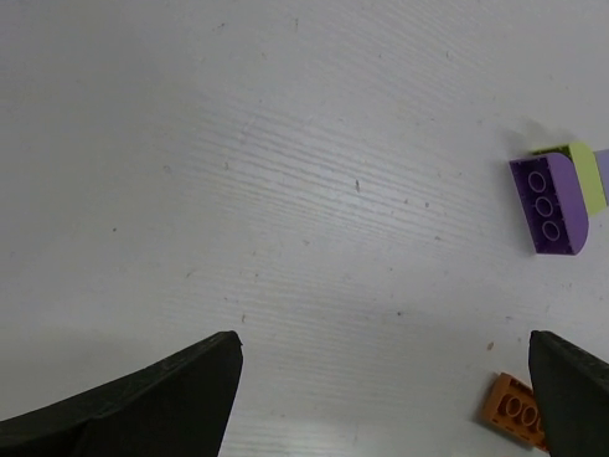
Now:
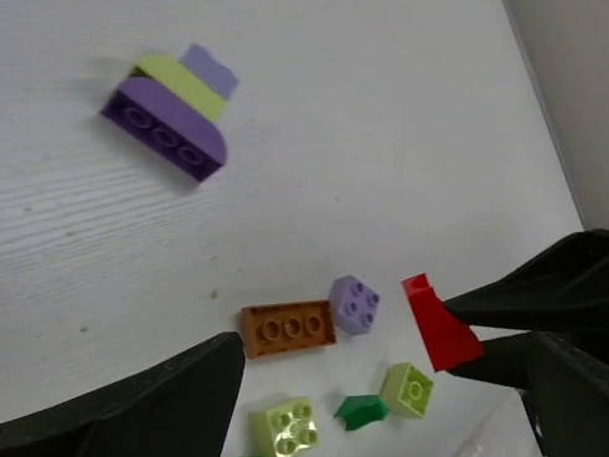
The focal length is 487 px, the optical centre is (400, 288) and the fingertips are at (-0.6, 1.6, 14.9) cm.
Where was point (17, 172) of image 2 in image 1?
[438, 175]
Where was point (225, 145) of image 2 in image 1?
[585, 240]
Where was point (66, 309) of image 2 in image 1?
[400, 291]
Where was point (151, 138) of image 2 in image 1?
[532, 201]
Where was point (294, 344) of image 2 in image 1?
[519, 430]
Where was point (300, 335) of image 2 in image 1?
[528, 426]
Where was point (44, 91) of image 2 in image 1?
[488, 128]
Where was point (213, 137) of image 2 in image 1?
[583, 228]
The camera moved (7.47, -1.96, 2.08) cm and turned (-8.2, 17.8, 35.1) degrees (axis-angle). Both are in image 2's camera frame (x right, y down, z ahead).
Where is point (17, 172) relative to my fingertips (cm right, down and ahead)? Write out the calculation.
In image 1: (438, 175)
Lens distortion: small
Without the rotation = (438, 175) rotated by (8.2, -17.8, -35.1) degrees = (190, 142)
Shift in x = 190 - 17 = 173 px
Pixels from centre = 190 - 400 = -210 px
Depth = (focal length * move right - pixels from centre * move ahead) / shift = (487 * 7.47 - (-210) * 2.08) / 173 = (3637.89 - (-436.8)) / 173 = 4074.69 / 173 = 23.6 cm
Right of the camera ≈ -18.8 cm
Down from the camera ≈ -5.7 cm
Offset = (right, down, depth) - fingertips = (-18.8, -5.7, 23.6) - (-0.6, 1.6, 14.9) = (-18.2, -7.3, 8.7) cm
Between the fingers? no
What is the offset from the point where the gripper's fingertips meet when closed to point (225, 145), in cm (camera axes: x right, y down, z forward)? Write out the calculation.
In image 1: (585, 240)
Lens distortion: small
Without the rotation = (585, 240) rotated by (8.2, -17.8, -35.1) degrees = (358, 124)
Shift in x = 358 - 225 = 133 px
Pixels from centre = 358 - 400 = -42 px
Depth = (focal length * move right - pixels from centre * move ahead) / shift = (487 * 7.47 - (-42) * 2.08) / 133 = (3637.89 - (-87.36)) / 133 = 3725.25 / 133 = 28.0 cm
Right of the camera ≈ -10.2 cm
Down from the camera ≈ -8.3 cm
Offset = (right, down, depth) - fingertips = (-10.2, -8.3, 28.0) - (-0.6, 1.6, 14.9) = (-9.6, -9.9, 13.1) cm
Between the fingers? no
